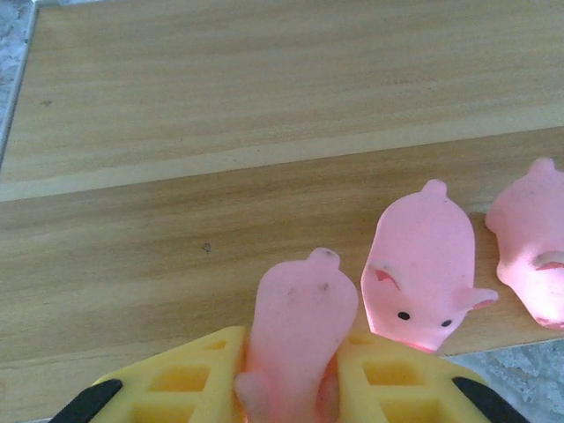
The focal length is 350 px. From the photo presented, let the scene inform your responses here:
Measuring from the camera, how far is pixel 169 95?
0.510 ft

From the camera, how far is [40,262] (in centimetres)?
12.4

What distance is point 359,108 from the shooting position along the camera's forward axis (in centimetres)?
14.9

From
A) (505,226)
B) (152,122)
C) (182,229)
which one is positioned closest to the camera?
(505,226)

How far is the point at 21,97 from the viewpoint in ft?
0.52

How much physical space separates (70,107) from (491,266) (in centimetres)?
18.4

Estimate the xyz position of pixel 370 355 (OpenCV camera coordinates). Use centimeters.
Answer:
(1.8, 3.0, 7.2)

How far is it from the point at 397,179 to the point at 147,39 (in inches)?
5.51

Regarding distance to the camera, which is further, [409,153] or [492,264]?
[409,153]

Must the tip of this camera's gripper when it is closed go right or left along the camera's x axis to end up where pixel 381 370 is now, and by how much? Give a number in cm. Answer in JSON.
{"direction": "right", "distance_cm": 1.9}

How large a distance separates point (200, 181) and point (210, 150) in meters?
0.01

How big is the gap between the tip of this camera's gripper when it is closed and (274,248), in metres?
0.04

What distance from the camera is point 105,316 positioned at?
11.6 cm

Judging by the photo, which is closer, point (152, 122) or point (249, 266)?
point (249, 266)

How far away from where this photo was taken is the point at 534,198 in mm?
104

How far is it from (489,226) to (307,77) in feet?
0.32

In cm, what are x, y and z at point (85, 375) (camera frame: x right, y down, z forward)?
(-6.3, 5.2, 10.9)

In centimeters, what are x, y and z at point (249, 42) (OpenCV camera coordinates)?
(-1.6, -8.3, 16.8)

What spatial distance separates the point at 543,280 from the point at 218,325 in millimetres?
98

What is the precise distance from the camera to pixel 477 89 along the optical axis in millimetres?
152

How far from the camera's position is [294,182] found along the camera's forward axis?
0.14m

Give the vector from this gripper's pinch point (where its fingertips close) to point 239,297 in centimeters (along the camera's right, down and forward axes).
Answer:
(-1.6, -0.6, 2.4)

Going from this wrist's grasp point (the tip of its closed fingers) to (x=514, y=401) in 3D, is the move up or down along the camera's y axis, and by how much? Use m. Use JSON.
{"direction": "down", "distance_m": 0.099}

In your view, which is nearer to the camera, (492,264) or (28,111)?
(492,264)

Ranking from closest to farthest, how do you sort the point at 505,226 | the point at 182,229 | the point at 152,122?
the point at 505,226 < the point at 182,229 < the point at 152,122

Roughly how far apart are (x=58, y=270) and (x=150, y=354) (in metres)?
0.05

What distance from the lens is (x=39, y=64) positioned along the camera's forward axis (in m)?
0.17
